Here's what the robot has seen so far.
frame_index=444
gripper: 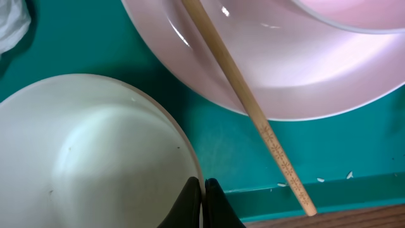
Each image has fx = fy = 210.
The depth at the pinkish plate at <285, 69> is 121mm.
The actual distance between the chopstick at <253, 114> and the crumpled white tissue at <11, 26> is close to 128mm.
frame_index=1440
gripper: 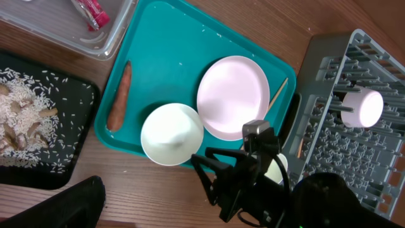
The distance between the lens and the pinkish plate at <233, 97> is 467mm.
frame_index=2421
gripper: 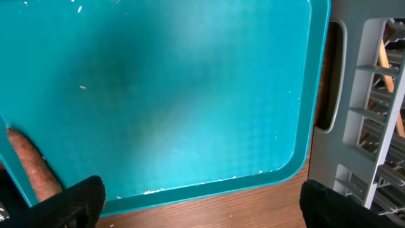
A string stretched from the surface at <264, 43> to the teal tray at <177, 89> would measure 123mm.
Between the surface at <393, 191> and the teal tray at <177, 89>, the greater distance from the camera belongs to the surface at <393, 191>.
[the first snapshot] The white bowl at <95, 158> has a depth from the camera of 126mm.
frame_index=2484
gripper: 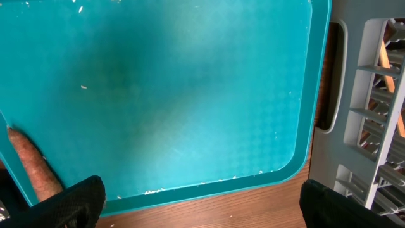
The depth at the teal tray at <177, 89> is 261mm.
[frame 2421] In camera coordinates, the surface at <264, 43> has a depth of 256mm.
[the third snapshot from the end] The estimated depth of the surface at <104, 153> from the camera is 385mm.
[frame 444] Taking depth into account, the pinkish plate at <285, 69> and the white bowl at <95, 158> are 126mm apart.
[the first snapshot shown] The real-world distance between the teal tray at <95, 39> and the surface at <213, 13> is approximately 69mm.
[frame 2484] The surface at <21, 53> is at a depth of 217mm.
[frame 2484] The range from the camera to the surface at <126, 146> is 282mm.
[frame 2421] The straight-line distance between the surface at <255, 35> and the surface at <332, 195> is 216mm.
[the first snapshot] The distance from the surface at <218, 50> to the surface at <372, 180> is 156mm.
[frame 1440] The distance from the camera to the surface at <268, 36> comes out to 485mm.
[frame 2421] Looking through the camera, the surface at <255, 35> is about 250mm away.
